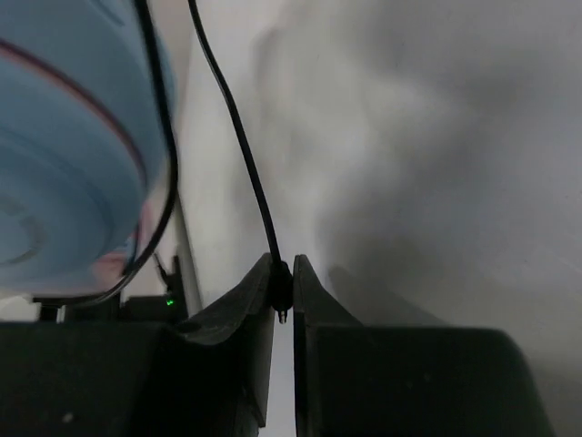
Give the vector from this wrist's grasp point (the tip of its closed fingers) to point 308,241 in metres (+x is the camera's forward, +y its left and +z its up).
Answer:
(0.017, -0.010, 0.007)

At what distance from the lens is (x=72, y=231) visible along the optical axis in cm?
8.1

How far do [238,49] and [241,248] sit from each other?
17.2 cm

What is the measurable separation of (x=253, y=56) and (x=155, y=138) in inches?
7.88

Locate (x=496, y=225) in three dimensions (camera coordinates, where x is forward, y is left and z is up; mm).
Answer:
(83, -46, -2)

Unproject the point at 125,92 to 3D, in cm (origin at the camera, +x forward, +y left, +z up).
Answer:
(7.6, 3.7, 2.6)

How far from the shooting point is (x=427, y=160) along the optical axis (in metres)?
0.103

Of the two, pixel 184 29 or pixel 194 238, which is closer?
pixel 194 238

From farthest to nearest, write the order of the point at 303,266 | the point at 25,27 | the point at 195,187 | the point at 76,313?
the point at 195,187, the point at 76,313, the point at 303,266, the point at 25,27

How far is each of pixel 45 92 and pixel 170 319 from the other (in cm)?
41.5

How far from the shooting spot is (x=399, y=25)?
0.390ft

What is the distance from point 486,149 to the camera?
0.087 m

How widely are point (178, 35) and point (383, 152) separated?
0.567m

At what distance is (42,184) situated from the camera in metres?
0.071

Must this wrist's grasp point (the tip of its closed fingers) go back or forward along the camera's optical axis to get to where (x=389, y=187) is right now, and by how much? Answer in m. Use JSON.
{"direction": "back", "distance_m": 0.031}

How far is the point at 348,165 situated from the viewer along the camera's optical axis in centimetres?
14.1

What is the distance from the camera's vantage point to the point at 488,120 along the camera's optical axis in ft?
0.283

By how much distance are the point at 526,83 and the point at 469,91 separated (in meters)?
0.015

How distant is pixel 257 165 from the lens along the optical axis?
238 millimetres

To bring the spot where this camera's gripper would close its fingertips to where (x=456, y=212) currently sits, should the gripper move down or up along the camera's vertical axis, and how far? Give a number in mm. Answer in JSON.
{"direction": "up", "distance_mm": 20}

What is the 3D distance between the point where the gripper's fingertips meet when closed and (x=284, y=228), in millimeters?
44

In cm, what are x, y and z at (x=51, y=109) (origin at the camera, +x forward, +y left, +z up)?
(6.5, 4.6, 2.0)

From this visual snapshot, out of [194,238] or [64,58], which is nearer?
[64,58]

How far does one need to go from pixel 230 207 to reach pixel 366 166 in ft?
0.593

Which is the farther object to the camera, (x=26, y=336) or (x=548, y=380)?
(x=548, y=380)

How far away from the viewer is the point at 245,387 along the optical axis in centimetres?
6.1

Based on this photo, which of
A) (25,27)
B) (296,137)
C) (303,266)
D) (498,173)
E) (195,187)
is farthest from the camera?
(195,187)
